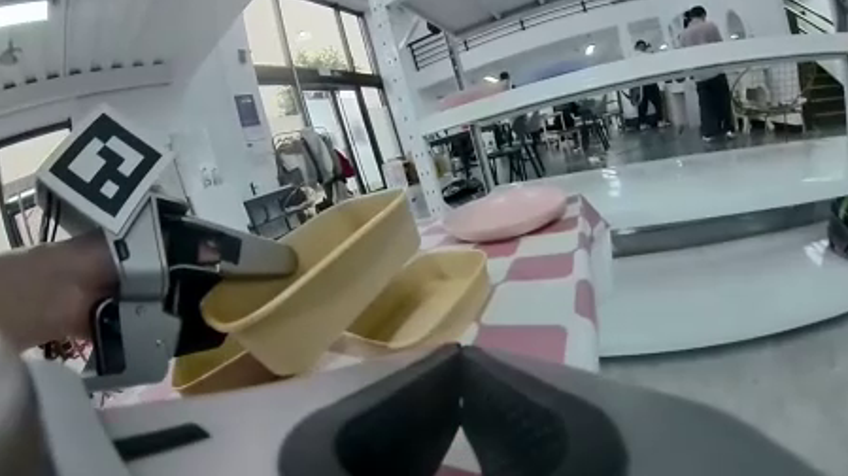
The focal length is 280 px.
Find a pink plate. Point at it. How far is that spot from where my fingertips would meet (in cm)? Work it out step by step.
Where the fingertips would meet: at (449, 345), depth ≈ 10.7 cm
Pink plate: at (510, 214), depth ≈ 56.4 cm
Forward = object depth - fingertip depth = 56.4 - 10.7 = 45.7 cm
Right of the fingertips ≈ 9.3 cm
Down from the fingertips ≈ -4.7 cm
Distance = √(forward² + right² + down²) = √(45.7² + 9.3² + (-4.7)²) = 46.9 cm
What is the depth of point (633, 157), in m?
3.050
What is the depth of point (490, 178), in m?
1.417
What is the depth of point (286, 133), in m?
3.650
